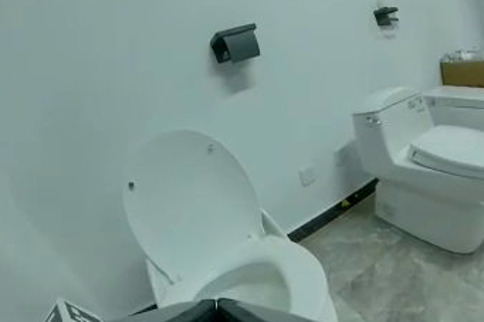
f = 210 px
> I'd like to know the width of the lid.
364 mm
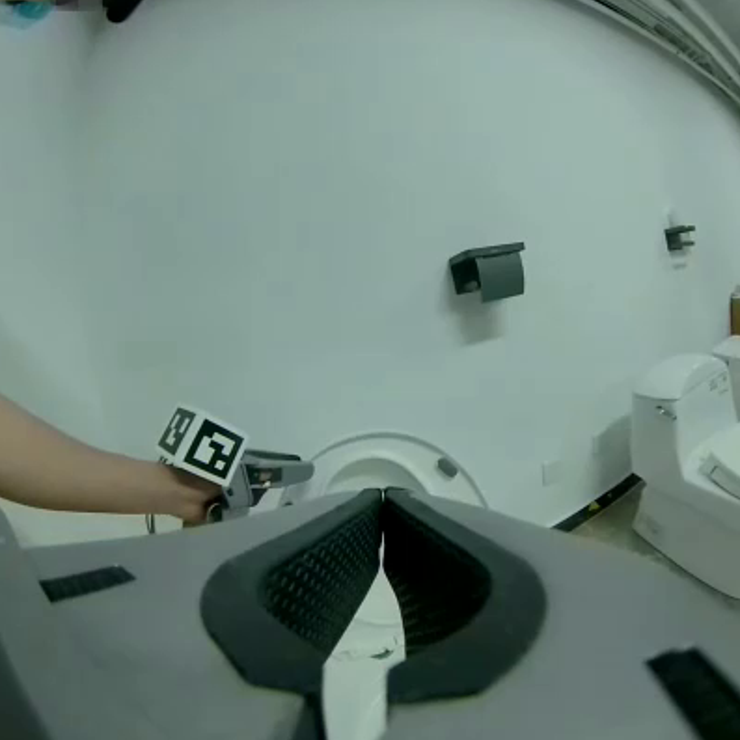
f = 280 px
> I'd like to know the width of the black paper holder.
129 mm
